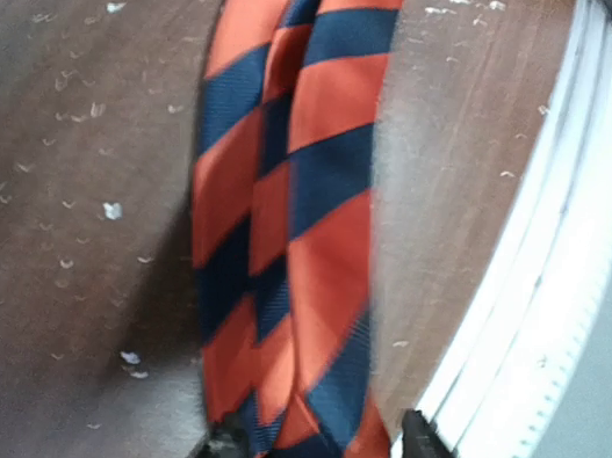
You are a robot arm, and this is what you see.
Query: Which object lies further away from the lens, point (107, 297) or point (609, 28)?
Result: point (609, 28)
Query: Point (461, 263) and point (578, 106): distance in millimeters?
Result: roughly 159 millimetres
Query: Under 500 millimetres from the camera, point (508, 346)? (yes/no)
Result: yes
Query: Give me the range from the camera to point (461, 263). Measure in millimeters.
Result: roughly 175 millimetres
Query: How far apart, point to point, are point (508, 346) and point (609, 28) in millimeters?
Result: roughly 296 millimetres
Query: What's the camera depth reading for point (578, 106) in millimeters?
Result: roughly 216 millimetres
